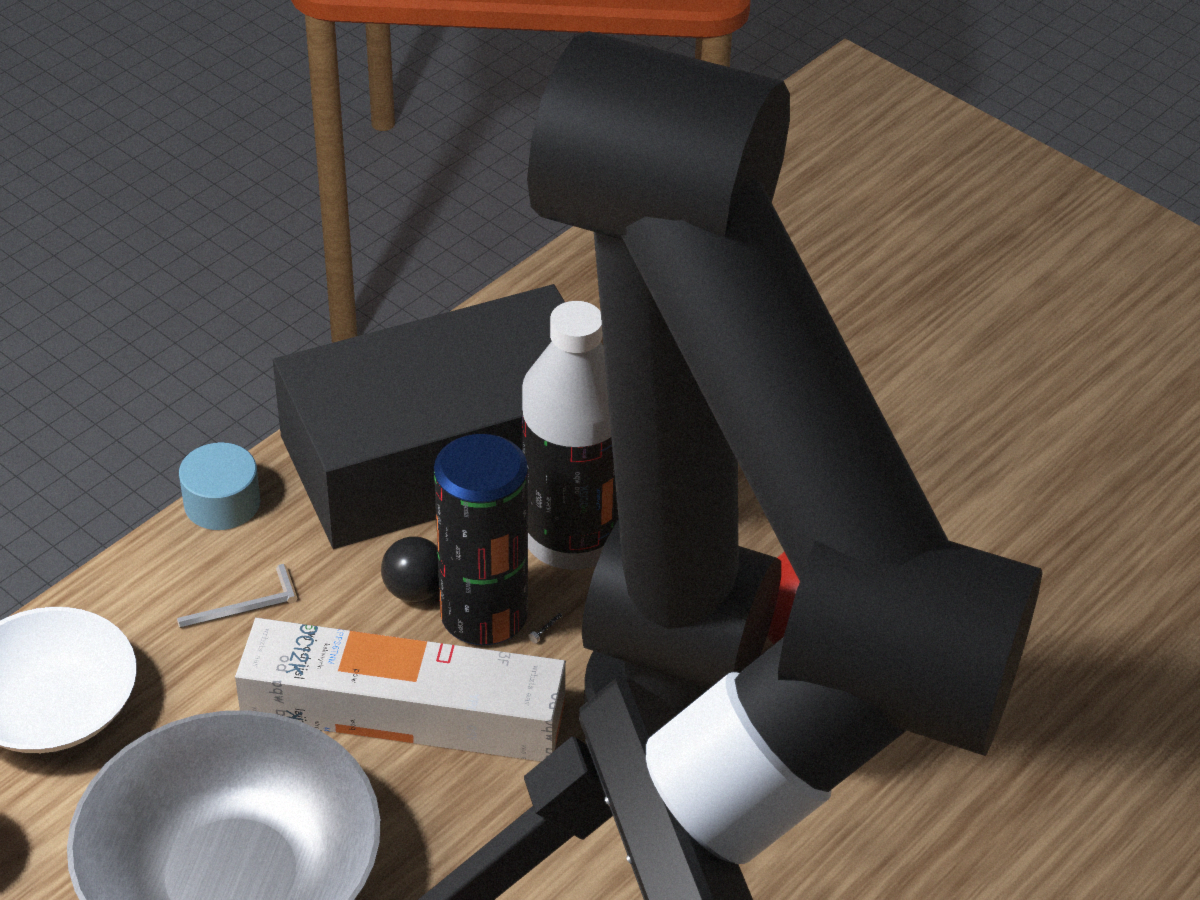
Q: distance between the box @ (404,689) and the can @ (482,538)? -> around 0.10 m
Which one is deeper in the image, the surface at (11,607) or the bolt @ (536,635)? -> the surface at (11,607)
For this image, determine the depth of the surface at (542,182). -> around 1.00 m
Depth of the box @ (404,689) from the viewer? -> around 1.37 m
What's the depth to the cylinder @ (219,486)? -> around 1.49 m
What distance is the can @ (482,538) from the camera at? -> around 1.37 m
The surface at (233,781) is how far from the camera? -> around 1.35 m
